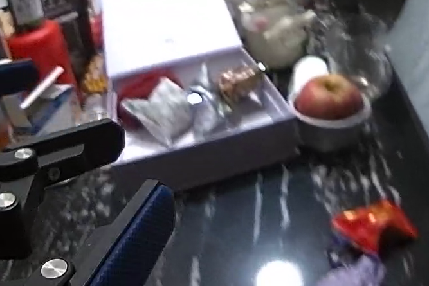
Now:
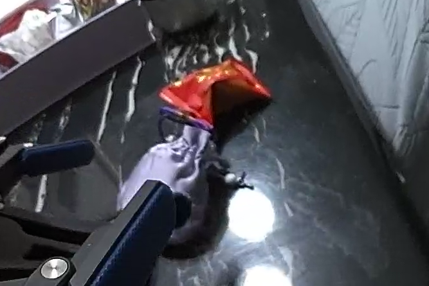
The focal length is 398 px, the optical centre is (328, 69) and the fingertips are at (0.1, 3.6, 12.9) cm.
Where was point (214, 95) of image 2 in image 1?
[382, 234]
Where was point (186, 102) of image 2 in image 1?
[355, 233]
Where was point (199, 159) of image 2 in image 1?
out of view
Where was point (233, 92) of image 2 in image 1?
[395, 233]
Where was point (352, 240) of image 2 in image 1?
out of view
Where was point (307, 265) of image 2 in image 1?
out of view
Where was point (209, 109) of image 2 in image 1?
[377, 244]
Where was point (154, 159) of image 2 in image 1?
[343, 283]
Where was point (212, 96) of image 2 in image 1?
[380, 235]
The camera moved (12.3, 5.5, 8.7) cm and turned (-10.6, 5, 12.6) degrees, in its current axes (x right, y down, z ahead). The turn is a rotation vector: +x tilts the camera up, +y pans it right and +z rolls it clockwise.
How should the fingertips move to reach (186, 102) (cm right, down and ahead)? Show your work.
In image 1: (355, 233)
Lens distortion: too large to triangulate
Depth ~ 27.9 cm
Right of the camera ~ -10.5 cm
Down from the camera ~ 2.4 cm
Offset = (right, down, depth) - fingertips = (-10.5, 2.4, 27.9) - (0.1, 3.6, 12.9) = (-10.6, -1.2, 15.0) cm
If I closed now, would that point be between the fingertips? no
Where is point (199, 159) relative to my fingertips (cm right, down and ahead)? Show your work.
In image 1: out of view, so can't triangulate
Depth ~ 22.6 cm
Right of the camera ~ -7.7 cm
Down from the camera ~ 5.4 cm
Offset = (right, down, depth) - fingertips = (-7.7, 5.4, 22.6) - (0.1, 3.6, 12.9) = (-7.8, 1.8, 9.7) cm
If I closed now, would that point be between the fingertips? no
